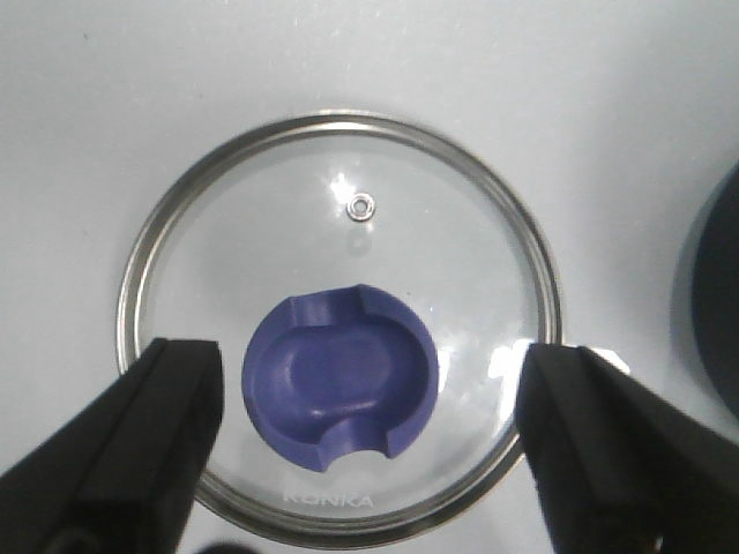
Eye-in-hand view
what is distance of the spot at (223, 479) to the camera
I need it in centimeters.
approximately 23.2 centimeters

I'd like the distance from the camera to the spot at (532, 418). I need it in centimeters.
approximately 10.1 centimeters

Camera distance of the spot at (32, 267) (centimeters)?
approximately 22.4 centimeters

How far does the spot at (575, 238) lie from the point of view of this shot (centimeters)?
approximately 22.8 centimeters

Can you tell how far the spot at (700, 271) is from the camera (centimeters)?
approximately 21.7 centimeters

